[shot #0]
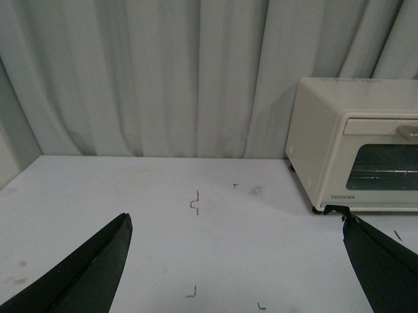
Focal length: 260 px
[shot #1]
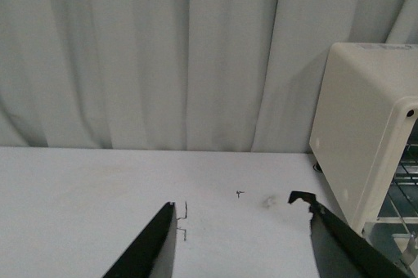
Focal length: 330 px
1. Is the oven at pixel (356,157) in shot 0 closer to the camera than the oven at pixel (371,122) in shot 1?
Nope.
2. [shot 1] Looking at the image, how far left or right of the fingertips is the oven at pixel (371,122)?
16.8 centimetres right.
